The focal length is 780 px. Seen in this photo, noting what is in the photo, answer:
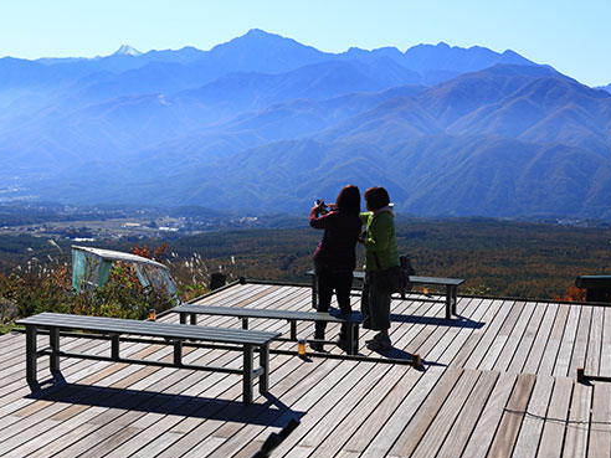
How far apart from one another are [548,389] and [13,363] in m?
4.44

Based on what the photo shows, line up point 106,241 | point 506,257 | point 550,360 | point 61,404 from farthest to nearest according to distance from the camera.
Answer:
point 106,241 > point 506,257 > point 550,360 > point 61,404

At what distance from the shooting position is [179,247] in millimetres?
70269

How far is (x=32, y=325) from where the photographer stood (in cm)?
597

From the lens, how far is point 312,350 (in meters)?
7.65

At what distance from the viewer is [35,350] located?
239 inches

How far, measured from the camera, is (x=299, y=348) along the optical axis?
268 inches

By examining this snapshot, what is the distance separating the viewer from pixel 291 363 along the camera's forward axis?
6.69m

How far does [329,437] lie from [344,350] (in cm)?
270

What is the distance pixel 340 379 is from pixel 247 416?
1134 mm

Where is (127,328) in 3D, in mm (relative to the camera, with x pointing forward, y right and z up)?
(5903, -1353, -755)

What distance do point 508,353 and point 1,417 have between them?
4.78 meters

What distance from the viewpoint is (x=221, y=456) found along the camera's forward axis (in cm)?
458

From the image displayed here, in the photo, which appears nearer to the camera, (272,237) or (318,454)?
(318,454)

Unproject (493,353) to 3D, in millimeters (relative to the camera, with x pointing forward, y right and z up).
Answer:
(7741, 1859, -1228)

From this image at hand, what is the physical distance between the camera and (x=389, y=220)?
7.38 meters

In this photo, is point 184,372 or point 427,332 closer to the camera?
point 184,372

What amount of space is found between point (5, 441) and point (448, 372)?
11.1 ft

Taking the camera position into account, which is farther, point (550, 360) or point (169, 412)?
point (550, 360)

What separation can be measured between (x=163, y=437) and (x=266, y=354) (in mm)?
1091

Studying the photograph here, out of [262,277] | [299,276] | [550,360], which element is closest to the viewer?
[550,360]

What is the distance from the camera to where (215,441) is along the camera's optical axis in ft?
15.8

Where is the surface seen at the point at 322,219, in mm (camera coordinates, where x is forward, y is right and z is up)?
(7413, 159, 94)
